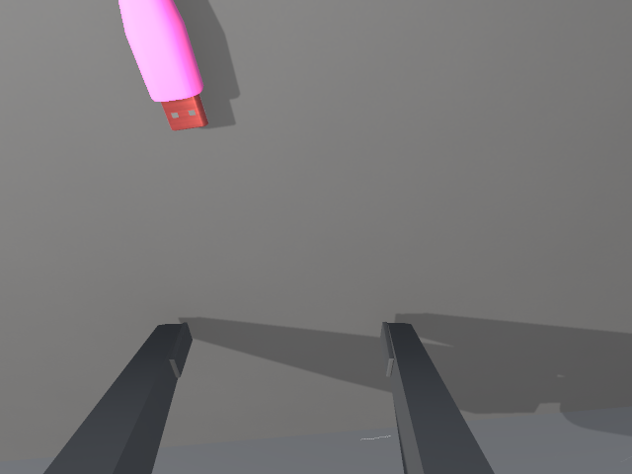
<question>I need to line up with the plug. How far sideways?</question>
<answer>Left 1.8cm.</answer>
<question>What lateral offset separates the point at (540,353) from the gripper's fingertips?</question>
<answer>Right 9.5cm.</answer>
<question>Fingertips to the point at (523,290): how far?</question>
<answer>7.8cm.</answer>
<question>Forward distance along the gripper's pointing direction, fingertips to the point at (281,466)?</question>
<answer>0.8cm.</answer>
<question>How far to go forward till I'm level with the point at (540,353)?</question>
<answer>0.7cm.</answer>
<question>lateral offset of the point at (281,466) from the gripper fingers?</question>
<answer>Left 0.8cm.</answer>
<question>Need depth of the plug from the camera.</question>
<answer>7.0cm.</answer>
